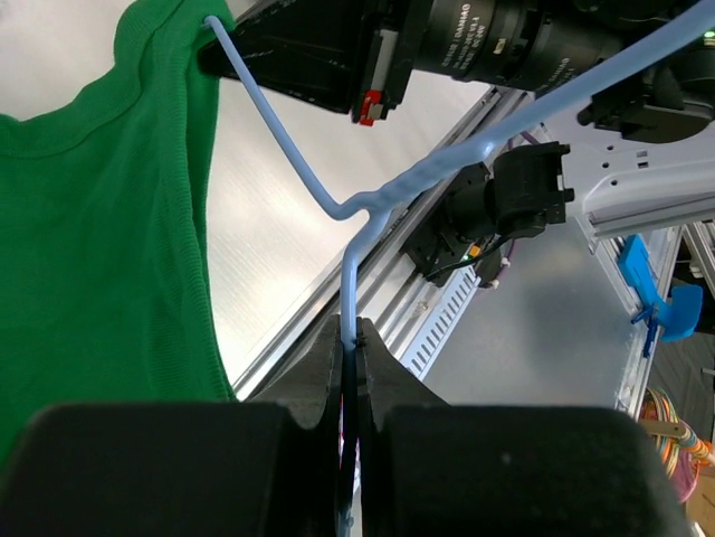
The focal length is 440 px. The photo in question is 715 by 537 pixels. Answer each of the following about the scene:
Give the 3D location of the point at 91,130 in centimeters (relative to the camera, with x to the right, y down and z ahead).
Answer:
(-16.7, -8.9, 26.9)

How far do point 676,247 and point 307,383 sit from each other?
4.129ft

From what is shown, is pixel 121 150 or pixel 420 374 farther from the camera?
pixel 420 374

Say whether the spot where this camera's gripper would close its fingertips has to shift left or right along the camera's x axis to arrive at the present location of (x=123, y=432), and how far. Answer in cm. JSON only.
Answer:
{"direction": "left", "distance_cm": 1.6}

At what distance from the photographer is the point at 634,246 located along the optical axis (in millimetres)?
863

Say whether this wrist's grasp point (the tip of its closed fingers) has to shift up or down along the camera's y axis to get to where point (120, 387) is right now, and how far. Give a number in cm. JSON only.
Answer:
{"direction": "down", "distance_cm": 5.1}

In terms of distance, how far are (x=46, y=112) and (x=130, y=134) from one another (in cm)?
8.9

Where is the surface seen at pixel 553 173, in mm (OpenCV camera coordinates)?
(189, -96, 422)

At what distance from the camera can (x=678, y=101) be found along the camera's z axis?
223mm

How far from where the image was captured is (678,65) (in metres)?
0.22

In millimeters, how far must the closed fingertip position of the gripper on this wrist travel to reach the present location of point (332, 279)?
279

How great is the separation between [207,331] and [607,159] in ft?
1.28

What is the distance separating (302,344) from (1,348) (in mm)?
215

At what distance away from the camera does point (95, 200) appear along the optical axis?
0.886 ft

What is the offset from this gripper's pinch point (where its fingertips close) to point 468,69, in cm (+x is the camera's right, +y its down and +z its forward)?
(5.7, -12.2, 7.0)

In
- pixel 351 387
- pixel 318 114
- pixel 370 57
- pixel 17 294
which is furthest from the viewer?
pixel 318 114

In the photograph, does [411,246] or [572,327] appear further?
[572,327]

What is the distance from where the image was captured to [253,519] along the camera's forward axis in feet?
0.11

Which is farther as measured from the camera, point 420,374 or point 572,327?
point 572,327

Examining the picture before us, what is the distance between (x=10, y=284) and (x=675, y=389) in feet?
13.01

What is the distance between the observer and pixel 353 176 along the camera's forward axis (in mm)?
463

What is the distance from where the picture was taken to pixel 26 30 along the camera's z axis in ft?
0.99

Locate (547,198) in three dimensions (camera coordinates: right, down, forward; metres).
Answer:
(0.183, -0.072, 0.421)

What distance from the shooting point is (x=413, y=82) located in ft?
1.79

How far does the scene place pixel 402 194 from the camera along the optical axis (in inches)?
4.29

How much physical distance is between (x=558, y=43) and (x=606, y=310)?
2.260 feet

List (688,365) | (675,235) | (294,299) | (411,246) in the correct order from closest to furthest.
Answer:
(294,299) < (411,246) < (675,235) < (688,365)
